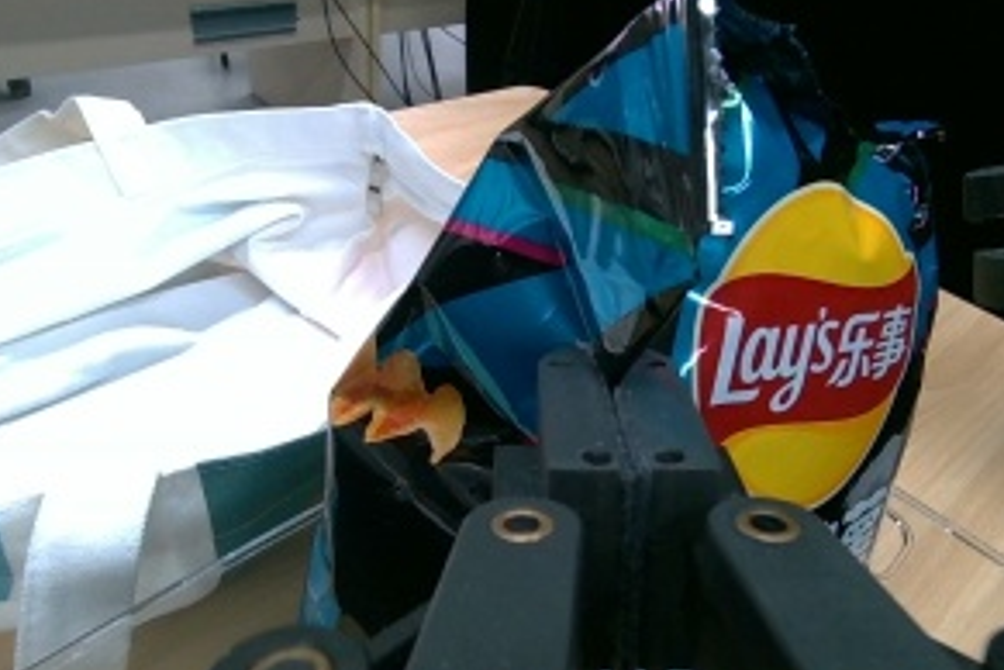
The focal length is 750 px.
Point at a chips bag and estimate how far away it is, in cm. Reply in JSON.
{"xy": [688, 222], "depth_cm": 11.2}
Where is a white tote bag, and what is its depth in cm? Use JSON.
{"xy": [91, 309], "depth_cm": 34.1}
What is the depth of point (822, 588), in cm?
6.3
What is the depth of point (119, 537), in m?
0.18
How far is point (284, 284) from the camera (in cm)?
38.8
